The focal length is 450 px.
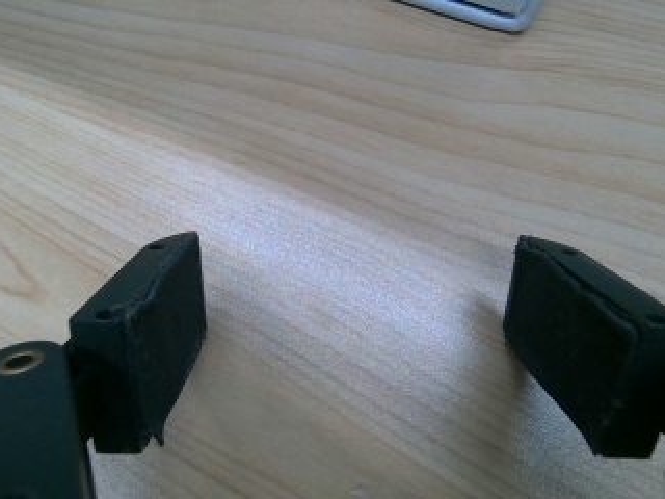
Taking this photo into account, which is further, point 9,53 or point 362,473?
point 9,53

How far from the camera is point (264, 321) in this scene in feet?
0.344

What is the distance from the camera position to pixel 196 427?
0.306 ft

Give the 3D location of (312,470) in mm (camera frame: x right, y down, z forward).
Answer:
(-4, 44, 90)

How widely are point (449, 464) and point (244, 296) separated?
0.058 meters

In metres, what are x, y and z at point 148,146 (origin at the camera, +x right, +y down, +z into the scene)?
(-0.053, -0.030, 0.128)

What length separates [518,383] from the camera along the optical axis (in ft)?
0.328

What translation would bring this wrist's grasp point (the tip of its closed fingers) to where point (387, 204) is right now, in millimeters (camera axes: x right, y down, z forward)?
(9, -18, 9)

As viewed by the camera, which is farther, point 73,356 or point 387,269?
point 387,269

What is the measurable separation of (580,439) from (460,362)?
28 mm

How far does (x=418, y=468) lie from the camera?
0.091 m

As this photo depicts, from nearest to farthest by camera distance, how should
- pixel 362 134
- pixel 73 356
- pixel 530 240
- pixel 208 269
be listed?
1. pixel 73 356
2. pixel 530 240
3. pixel 208 269
4. pixel 362 134

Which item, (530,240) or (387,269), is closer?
(530,240)

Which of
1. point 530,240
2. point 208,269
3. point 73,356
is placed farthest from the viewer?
point 208,269

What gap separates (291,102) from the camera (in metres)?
0.138

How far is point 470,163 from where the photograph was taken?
129mm

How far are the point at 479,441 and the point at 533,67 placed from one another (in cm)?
11.8

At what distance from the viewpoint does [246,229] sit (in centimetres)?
11.6

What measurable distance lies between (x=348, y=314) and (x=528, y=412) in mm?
44

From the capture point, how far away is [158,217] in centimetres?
11.7

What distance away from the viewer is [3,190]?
4.71 inches

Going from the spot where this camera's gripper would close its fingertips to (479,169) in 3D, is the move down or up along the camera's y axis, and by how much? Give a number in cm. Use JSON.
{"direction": "up", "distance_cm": 2.9}

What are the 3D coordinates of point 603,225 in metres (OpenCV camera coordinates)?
(0.071, -0.006, 0.120)

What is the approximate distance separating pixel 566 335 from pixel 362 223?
0.057 m

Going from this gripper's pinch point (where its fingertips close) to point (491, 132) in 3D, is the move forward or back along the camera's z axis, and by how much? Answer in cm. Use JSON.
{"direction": "forward", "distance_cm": 2.2}

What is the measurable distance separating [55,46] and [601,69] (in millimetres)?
181

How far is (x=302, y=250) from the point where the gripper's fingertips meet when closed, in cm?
1.5
